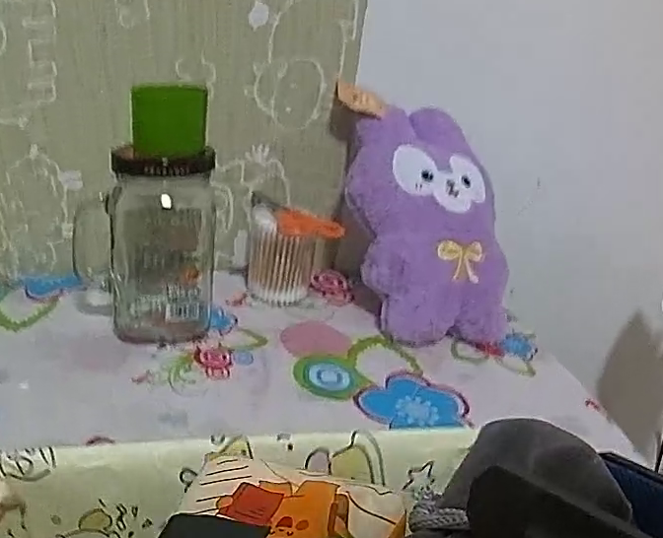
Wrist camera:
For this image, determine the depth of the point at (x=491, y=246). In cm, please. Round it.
around 52 cm

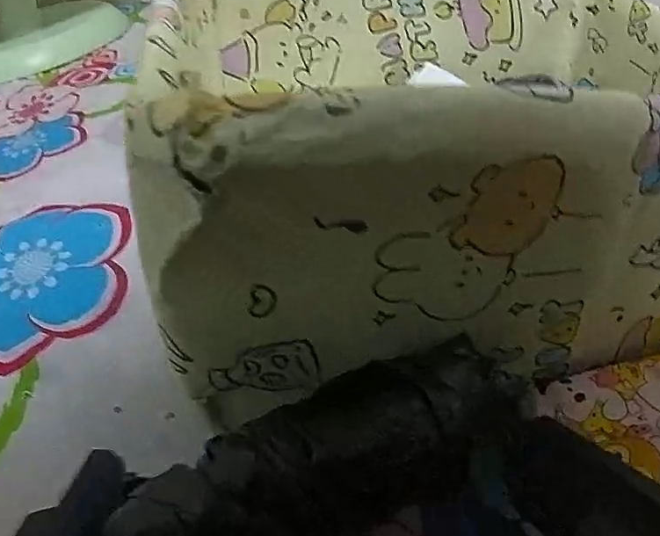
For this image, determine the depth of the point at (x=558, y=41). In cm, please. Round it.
around 23 cm

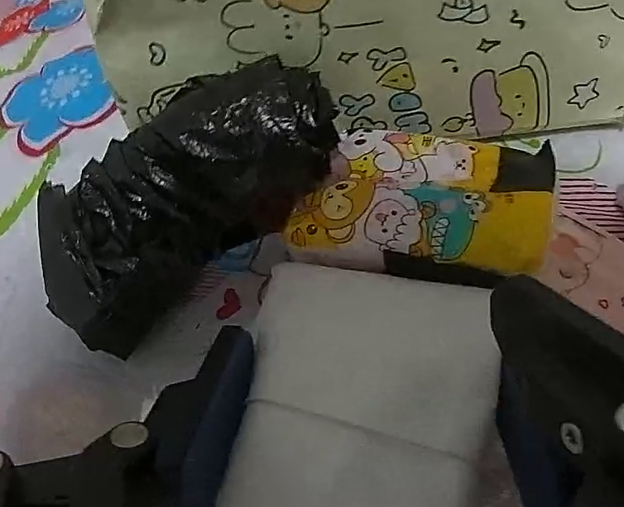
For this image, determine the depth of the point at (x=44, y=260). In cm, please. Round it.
around 14 cm

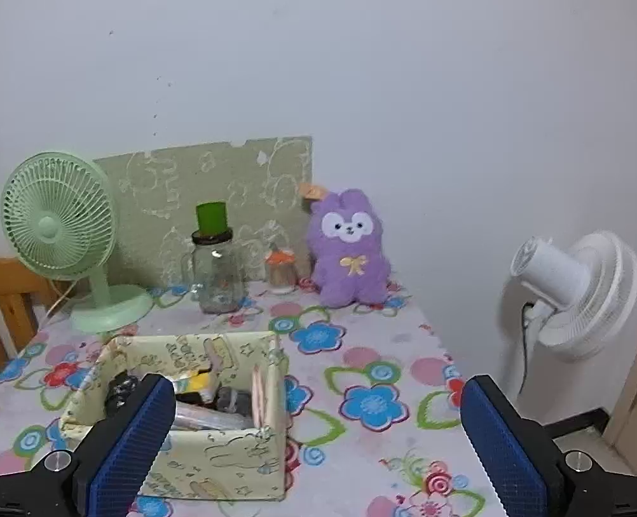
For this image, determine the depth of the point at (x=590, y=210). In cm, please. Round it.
around 82 cm

